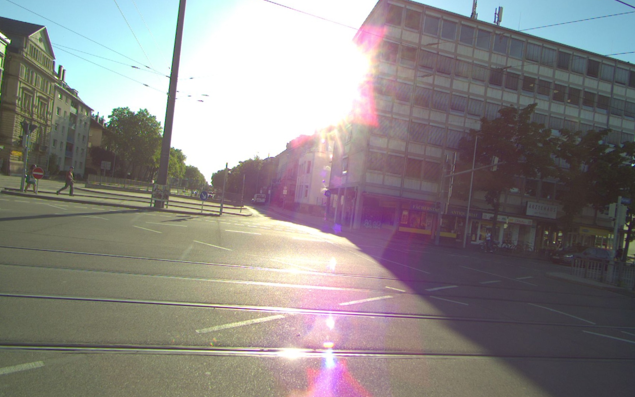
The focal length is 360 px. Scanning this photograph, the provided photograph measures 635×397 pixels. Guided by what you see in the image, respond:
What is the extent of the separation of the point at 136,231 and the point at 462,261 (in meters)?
13.4

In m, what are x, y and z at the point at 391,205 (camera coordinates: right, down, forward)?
(6.87, 0.63, 32.73)

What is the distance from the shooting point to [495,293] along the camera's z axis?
29.1ft

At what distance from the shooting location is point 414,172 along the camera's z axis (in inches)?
1245

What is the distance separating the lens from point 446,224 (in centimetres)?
3306

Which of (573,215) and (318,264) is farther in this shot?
(573,215)

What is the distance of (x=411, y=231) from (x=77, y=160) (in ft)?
249

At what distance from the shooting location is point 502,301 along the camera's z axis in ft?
26.3

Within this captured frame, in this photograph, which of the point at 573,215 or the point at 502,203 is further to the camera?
the point at 502,203

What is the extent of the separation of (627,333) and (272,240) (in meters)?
10.5

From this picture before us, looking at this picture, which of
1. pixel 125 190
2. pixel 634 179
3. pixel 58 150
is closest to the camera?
pixel 634 179

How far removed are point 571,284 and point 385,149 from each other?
20.1m

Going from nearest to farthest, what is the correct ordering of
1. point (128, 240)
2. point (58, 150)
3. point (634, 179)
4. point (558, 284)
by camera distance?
1. point (128, 240)
2. point (558, 284)
3. point (634, 179)
4. point (58, 150)

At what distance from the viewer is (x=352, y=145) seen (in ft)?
114

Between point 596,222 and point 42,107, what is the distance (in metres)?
76.3

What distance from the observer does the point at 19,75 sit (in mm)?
49607

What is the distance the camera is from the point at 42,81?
5591 centimetres

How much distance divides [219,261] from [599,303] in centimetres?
1005

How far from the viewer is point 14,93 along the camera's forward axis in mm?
49247

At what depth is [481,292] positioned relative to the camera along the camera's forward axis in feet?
28.4

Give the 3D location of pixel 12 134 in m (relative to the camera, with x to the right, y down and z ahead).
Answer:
(-41.31, -8.36, 49.19)

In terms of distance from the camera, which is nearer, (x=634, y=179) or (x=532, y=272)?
(x=532, y=272)

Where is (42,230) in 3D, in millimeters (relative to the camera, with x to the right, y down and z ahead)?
(-7073, 802, 9254)
